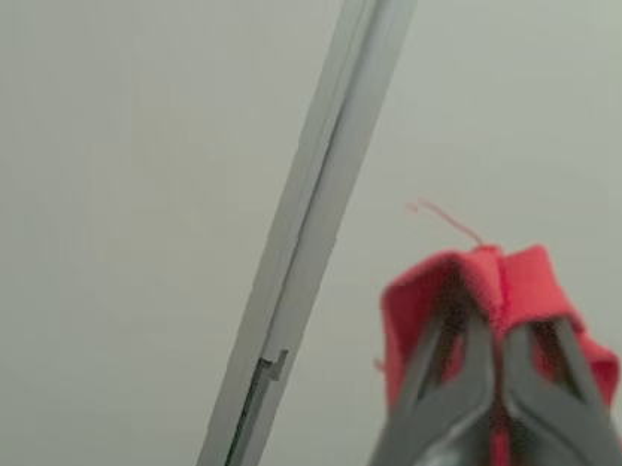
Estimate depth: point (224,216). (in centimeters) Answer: Its depth is about 72.9 cm.
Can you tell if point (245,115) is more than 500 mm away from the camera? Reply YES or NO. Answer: YES
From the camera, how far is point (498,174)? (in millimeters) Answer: It's 829 mm away.
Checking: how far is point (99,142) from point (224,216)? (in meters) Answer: Estimated: 0.124 m.
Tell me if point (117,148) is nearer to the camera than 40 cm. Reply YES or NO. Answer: NO
